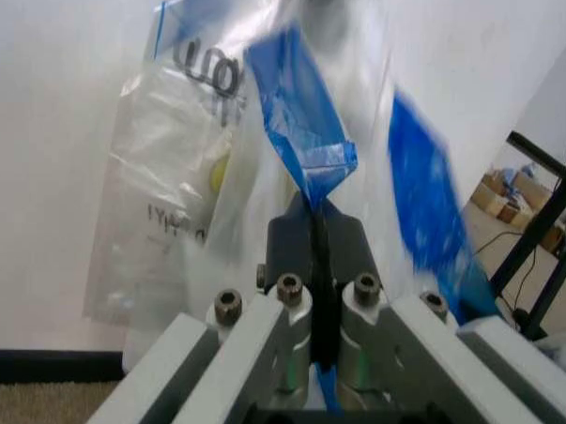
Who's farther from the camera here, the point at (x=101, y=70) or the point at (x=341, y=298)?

the point at (x=101, y=70)

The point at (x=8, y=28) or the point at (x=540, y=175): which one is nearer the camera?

the point at (x=8, y=28)

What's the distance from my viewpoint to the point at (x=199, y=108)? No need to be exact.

13in

